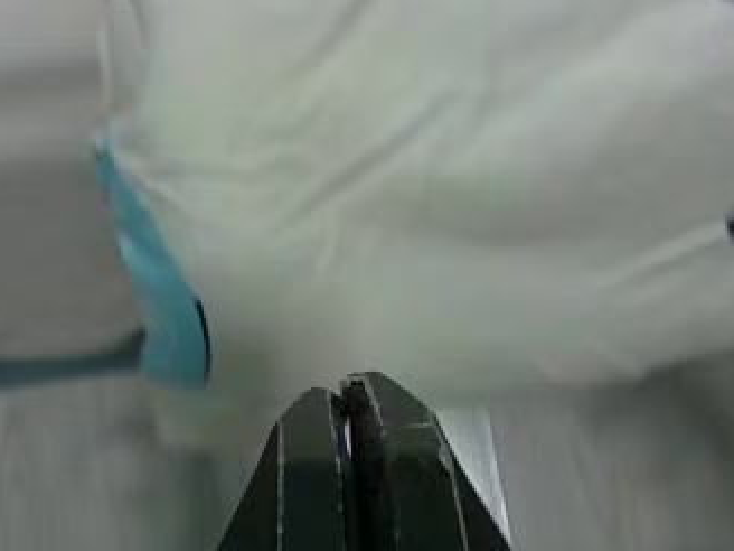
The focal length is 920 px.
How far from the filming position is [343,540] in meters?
0.076

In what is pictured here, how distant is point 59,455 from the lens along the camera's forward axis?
67.3 centimetres

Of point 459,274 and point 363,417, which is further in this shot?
point 459,274

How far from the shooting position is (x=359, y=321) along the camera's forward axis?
0.935ft

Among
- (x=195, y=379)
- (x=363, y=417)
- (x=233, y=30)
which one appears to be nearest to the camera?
(x=363, y=417)

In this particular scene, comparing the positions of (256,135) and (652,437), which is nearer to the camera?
(256,135)

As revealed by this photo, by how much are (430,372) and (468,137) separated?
0.083 m

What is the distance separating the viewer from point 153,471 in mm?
676

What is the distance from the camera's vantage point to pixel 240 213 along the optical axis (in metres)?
0.258

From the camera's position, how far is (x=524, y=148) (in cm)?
27.4

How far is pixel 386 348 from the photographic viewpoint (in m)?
0.295

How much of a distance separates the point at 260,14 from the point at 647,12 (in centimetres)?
10.9

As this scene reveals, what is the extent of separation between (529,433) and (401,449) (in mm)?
628

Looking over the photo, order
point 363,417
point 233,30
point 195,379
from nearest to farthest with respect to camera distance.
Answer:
1. point 363,417
2. point 233,30
3. point 195,379

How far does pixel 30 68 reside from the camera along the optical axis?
0.273 metres

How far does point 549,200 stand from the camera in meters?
0.285

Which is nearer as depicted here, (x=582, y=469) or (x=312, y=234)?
(x=312, y=234)

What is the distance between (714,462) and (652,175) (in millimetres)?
467

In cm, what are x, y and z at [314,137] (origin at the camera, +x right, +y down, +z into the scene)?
(-1.5, -3.7, 25.6)

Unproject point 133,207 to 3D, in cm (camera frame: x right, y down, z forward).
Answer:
(-6.7, -1.9, 25.8)

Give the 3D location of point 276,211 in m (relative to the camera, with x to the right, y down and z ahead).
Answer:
(-0.026, -0.017, 0.260)

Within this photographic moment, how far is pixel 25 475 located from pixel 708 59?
0.569 m

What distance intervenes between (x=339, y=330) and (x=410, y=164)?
56 mm
